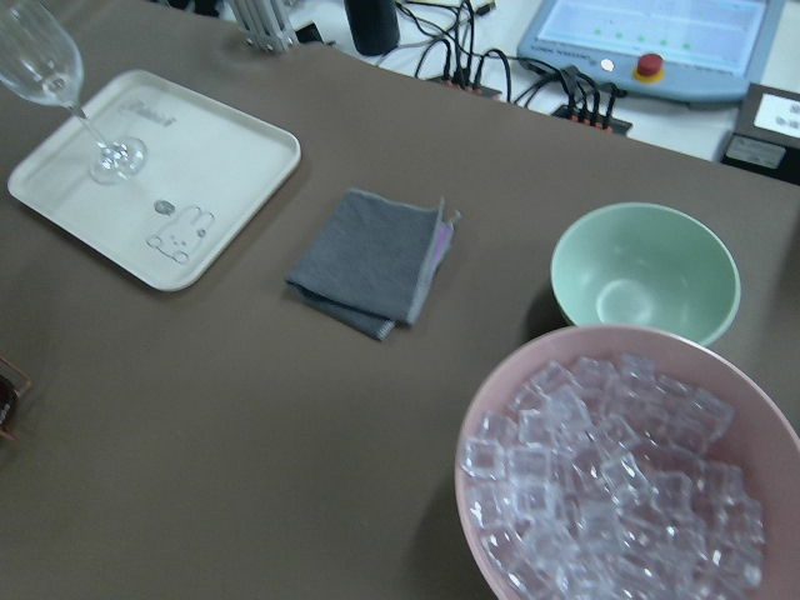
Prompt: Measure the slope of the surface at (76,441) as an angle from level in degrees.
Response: 0°

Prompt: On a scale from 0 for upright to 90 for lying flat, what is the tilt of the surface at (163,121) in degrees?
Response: 89°

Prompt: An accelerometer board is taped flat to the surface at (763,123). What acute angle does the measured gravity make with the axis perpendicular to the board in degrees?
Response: 1°

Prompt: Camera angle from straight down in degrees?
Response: 30°

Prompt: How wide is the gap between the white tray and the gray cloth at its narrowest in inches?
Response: 3 inches

